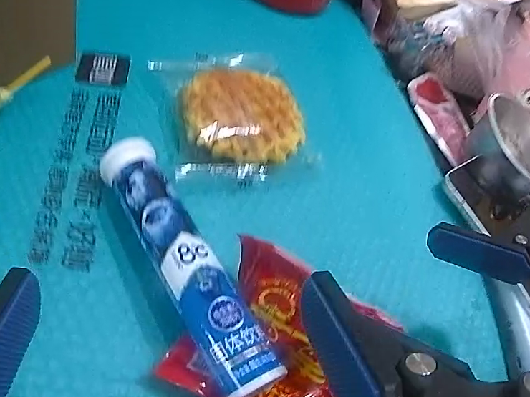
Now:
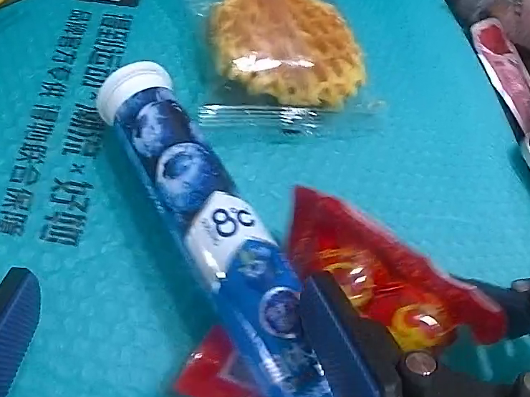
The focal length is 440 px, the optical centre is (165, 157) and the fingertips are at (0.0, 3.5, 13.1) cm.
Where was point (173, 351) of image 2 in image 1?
[153, 356]
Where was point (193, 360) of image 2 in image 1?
[168, 362]
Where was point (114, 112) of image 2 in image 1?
[113, 177]
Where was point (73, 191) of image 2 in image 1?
[83, 231]
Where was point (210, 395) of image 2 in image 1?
[182, 390]
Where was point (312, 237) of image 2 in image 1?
[255, 269]
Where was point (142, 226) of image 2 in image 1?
[133, 258]
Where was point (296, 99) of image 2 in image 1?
[248, 158]
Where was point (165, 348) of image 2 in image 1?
[147, 353]
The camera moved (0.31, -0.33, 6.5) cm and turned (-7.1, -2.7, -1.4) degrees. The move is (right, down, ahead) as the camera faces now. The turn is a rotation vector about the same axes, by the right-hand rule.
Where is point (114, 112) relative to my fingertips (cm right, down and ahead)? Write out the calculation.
In image 1: (113, 177)
Lens distortion: small
With the camera's turn undone = (113, 177) rotated by (7.1, 2.7, 1.4) degrees = (134, 121)
Parallax in x = 134 - 114 = 20 px
Pixels from centre = 134 - 165 = -31 px
Depth = (focal length * move right - pixels from centre * move ahead) / parallax = (440 * 0.31 - (-31) * 6.5) / 20 = (136.4 - (-201.5)) / 20 = 337.9 / 20 = 16.9 cm
Right of the camera = (x - centre x) * depth / focal length = (114 - 165) * 16.9 / 440 = -2.0 cm
Down from the camera = (y - centre y) * depth / focal length = (112 - 157) * 16.9 / 440 = -1.7 cm
Offset = (right, down, depth) - fingertips = (-2.0, -1.7, 16.9) - (0.0, 3.5, 13.1) = (-2.0, -5.2, 3.8) cm
Between the fingers? no
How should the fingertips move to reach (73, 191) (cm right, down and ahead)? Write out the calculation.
In image 1: (83, 231)
Lens distortion: small
With the camera's turn undone = (83, 231) rotated by (7.1, 2.7, 1.4) degrees = (104, 174)
Parallax in x = 104 - 73 = 31 px
Pixels from centre = 104 - 165 = -61 px
Depth = (focal length * move right - pixels from centre * move ahead) / parallax = (440 * 0.31 - (-61) * 6.5) / 31 = (136.4 - (-396.5)) / 31 = 532.9 / 31 = 17.2 cm
Right of the camera = (x - centre x) * depth / focal length = (73 - 165) * 17.2 / 440 = -3.6 cm
Down from the camera = (y - centre y) * depth / focal length = (191 - 157) * 17.2 / 440 = 1.3 cm
Offset = (right, down, depth) - fingertips = (-3.6, 1.3, 17.2) - (0.0, 3.5, 13.1) = (-3.6, -2.2, 4.1) cm
Between the fingers? no
